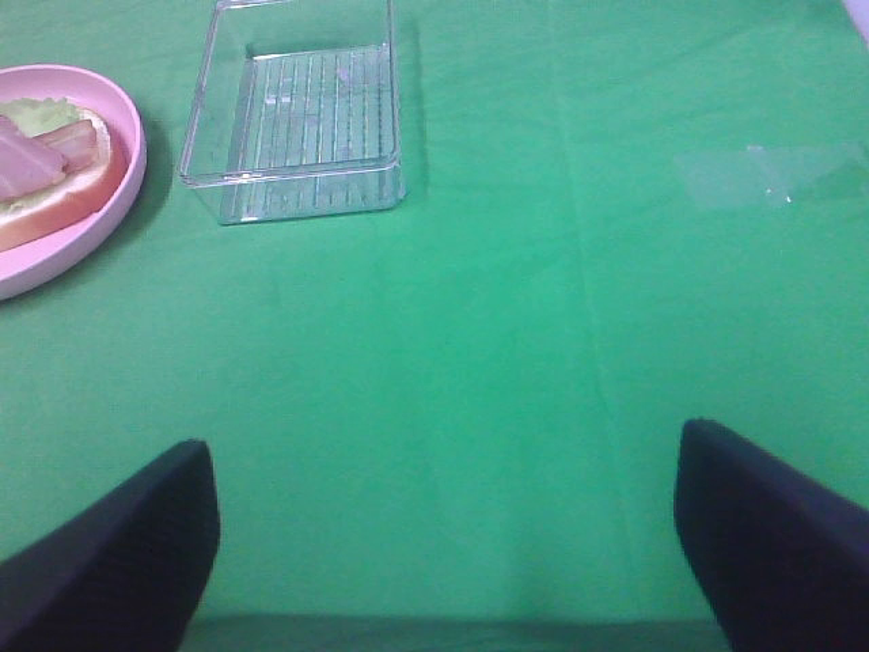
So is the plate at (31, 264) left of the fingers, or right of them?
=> It's left for the plate at (31, 264).
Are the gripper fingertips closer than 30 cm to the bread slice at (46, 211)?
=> No
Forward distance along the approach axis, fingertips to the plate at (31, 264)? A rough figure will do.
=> Estimated 28 cm.
